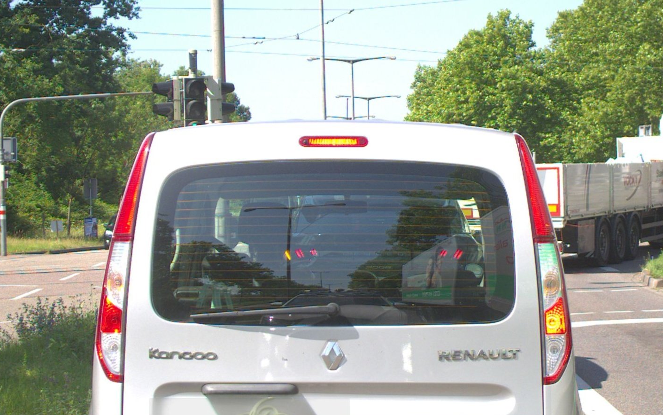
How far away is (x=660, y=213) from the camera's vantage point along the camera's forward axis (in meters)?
39.7

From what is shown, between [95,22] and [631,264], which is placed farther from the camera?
[95,22]

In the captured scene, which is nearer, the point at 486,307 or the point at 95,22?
the point at 486,307

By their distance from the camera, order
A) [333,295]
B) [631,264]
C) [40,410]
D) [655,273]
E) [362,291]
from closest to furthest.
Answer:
[333,295], [362,291], [40,410], [655,273], [631,264]

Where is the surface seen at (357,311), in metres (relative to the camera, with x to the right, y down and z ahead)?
(0.09, 0.34, 5.32)

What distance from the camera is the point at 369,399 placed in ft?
17.4

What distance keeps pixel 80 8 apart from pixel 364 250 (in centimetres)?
7000

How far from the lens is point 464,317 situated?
5422 millimetres

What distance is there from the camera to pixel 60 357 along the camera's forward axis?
12824 millimetres

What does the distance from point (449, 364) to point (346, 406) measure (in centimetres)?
36

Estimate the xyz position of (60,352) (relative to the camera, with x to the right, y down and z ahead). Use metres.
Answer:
(-2.24, 1.19, 13.37)

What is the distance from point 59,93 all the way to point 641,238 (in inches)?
1501

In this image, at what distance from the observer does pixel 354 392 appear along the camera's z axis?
5.28m

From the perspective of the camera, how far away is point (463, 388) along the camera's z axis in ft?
17.3

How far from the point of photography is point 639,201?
35.4 m

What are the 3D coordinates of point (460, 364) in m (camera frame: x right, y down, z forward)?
(0.43, 0.51, 5.27)

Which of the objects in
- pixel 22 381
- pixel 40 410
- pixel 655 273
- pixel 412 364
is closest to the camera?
pixel 412 364

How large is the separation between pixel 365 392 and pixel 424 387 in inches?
7.6

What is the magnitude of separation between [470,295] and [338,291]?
0.57 m

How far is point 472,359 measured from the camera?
17.3 feet

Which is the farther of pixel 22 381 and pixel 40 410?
pixel 22 381

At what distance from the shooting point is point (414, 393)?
5.28m

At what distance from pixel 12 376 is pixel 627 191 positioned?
2492 centimetres
